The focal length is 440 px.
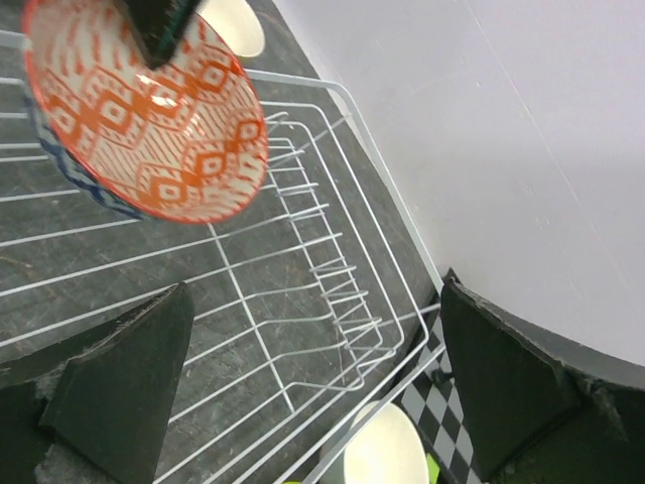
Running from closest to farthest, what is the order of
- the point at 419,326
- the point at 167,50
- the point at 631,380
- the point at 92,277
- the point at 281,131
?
the point at 631,380 < the point at 167,50 < the point at 92,277 < the point at 281,131 < the point at 419,326

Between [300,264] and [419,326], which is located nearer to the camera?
[300,264]

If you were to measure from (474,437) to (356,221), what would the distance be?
0.51 meters

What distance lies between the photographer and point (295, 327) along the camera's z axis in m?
0.46

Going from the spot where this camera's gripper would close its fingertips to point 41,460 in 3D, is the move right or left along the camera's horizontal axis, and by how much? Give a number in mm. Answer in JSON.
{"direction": "left", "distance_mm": 43}

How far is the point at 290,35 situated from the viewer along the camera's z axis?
27.71 inches

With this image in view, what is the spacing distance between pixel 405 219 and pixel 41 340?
1.822 ft

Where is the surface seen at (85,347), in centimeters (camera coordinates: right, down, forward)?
(-5.0, 2.2, 9.0)

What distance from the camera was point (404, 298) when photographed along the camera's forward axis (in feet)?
2.07

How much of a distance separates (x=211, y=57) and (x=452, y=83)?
50.2 centimetres

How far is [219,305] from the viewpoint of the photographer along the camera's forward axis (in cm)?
40.1

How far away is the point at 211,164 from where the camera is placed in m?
0.24

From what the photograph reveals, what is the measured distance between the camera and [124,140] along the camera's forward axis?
0.22 m

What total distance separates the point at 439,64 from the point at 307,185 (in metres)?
0.28

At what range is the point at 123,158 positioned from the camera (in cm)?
21.9

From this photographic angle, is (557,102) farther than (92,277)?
Yes

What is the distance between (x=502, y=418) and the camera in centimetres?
10.0

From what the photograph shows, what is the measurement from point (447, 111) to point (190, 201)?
0.54 meters

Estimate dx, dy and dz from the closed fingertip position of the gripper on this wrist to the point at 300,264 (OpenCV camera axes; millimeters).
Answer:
(-23, 9, 353)

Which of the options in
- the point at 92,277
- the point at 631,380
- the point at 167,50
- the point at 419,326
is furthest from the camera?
the point at 419,326

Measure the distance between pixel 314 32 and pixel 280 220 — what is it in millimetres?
384

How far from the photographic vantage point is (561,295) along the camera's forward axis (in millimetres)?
683

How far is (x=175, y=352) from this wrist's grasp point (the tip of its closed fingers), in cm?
4.9

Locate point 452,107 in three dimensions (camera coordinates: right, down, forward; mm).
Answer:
(196, -204, 659)

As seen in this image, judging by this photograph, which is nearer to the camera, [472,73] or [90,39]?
[90,39]

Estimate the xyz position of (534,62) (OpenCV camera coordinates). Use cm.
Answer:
(28.6, -24.3, 58.6)

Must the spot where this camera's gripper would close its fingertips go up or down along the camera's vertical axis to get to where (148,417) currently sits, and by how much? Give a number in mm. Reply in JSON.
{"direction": "down", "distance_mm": 28}
